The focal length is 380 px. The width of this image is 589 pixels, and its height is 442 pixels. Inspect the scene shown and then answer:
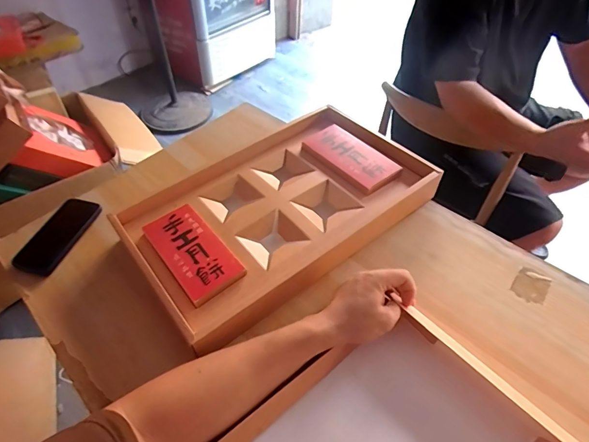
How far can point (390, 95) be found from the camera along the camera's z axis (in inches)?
42.16

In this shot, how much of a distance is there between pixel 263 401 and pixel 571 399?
0.361 meters

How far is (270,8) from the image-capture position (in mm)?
2585

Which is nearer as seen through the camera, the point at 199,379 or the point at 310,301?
the point at 199,379

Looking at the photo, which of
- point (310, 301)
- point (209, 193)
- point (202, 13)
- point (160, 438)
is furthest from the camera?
point (202, 13)

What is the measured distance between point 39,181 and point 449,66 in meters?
1.232

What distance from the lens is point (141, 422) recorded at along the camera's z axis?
373 mm

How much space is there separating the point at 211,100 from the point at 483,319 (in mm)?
2240

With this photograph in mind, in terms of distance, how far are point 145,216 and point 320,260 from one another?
29.9 centimetres

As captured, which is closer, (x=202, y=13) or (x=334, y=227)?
(x=334, y=227)

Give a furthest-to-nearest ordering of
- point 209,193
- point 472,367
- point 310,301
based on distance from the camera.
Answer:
1. point 209,193
2. point 310,301
3. point 472,367

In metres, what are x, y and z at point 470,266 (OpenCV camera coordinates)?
(0.266, 0.070, 0.598)

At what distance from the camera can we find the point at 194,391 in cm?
40.0

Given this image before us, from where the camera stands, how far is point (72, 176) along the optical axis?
1.207 m

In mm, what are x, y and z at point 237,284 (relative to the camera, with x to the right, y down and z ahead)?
(-81, 89, 527)

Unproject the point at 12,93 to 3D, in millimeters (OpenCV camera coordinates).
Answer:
(-896, -405, 1144)

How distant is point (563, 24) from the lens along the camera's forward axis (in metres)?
1.028

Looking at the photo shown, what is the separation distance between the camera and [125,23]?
8.027 ft

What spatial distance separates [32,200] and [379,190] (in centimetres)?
107.4

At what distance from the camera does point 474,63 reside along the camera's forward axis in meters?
0.870

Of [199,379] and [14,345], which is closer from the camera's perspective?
[199,379]

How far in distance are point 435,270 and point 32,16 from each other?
2528 mm

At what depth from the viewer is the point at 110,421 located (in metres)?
0.358
